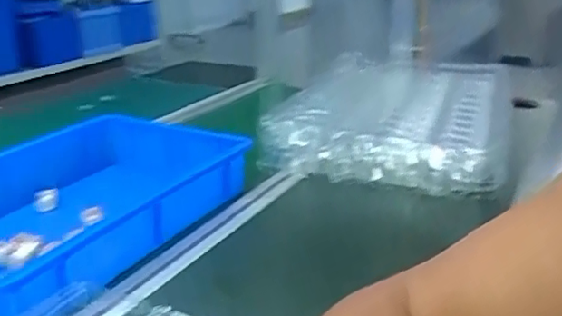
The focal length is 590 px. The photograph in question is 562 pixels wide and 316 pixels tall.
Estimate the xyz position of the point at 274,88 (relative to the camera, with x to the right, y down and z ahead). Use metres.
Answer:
(-0.017, -0.175, 1.493)

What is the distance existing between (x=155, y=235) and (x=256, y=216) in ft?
0.456

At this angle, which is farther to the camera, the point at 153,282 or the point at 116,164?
the point at 116,164

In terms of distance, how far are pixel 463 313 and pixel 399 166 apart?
1.701 feet

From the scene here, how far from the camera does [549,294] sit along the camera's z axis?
11.59 inches

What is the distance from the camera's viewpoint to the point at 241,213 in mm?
779

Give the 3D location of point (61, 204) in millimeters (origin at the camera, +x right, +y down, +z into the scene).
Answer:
(-309, 66, 833)

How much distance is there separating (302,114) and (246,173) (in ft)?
0.547

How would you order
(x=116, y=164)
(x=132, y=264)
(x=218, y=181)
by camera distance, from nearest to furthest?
1. (x=132, y=264)
2. (x=218, y=181)
3. (x=116, y=164)

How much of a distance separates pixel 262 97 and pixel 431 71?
416 mm

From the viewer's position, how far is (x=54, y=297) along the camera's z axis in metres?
0.546

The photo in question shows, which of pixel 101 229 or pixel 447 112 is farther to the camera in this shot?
pixel 447 112

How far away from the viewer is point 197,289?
0.686 metres

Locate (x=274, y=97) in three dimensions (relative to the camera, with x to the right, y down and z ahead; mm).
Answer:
(-17, -152, 1492)

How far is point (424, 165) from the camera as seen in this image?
2.722ft

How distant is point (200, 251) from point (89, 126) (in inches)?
14.17

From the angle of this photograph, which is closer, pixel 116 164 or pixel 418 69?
pixel 116 164

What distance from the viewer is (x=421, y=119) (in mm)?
1059

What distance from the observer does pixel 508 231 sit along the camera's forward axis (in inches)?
13.34

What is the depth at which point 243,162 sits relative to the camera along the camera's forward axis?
32.94 inches

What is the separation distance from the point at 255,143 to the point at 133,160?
0.745 ft

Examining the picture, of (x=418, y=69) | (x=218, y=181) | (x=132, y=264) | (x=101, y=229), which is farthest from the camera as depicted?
(x=418, y=69)

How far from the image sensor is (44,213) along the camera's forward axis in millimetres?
803
